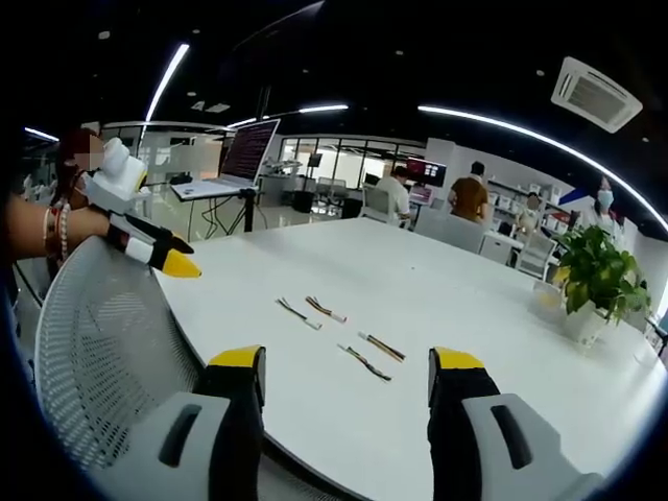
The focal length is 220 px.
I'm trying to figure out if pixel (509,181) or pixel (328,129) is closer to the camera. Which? pixel (509,181)
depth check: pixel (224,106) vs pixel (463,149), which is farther pixel (463,149)
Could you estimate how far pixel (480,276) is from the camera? approx. 0.72 meters
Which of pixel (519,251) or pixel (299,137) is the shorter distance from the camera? pixel (519,251)
